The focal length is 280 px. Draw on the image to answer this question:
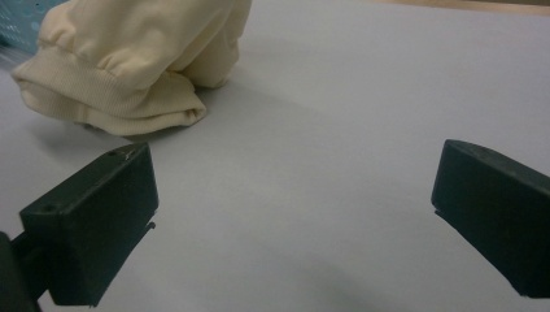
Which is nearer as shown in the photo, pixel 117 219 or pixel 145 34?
pixel 117 219

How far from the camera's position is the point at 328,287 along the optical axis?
5.15 inches

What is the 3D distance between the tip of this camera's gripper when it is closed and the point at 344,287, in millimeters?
62

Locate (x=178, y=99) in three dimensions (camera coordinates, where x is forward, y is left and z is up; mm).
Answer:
(221, 76, 44)

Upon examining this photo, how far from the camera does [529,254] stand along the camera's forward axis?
6.2cm

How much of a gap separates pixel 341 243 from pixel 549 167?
13.4 cm

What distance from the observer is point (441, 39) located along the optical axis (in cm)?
29.4

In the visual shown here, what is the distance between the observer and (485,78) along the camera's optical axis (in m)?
0.236

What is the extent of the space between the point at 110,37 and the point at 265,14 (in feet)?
0.894

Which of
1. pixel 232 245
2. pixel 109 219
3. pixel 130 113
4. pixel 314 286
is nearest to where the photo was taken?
pixel 109 219

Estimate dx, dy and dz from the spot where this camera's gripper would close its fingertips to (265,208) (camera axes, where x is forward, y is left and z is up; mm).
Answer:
(55, 14, -25)

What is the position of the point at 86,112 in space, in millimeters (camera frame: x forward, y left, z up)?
(209, 141, 32)

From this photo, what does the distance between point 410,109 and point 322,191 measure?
0.106m

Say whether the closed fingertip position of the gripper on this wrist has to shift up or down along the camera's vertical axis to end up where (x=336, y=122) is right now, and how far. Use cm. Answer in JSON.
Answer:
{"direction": "up", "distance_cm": 3.2}

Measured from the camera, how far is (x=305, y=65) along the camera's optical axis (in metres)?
0.286

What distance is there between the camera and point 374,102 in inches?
9.04

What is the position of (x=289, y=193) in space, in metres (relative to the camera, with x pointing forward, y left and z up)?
(0.173, -0.009, -0.023)

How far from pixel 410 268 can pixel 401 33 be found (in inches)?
10.79

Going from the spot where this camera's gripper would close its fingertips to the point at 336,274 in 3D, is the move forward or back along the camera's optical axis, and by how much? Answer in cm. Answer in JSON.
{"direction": "forward", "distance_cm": 2.3}

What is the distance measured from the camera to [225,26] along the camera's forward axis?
213 millimetres

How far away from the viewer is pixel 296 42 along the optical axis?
328 mm

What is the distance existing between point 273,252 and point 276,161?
2.60 inches

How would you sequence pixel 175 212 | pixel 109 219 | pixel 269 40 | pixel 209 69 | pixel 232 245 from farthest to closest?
pixel 269 40 → pixel 209 69 → pixel 175 212 → pixel 232 245 → pixel 109 219

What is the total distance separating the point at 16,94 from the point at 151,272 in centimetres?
29.2

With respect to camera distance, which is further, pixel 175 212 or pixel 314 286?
pixel 175 212

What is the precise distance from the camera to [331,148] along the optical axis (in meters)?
0.196

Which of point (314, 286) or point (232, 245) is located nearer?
point (314, 286)
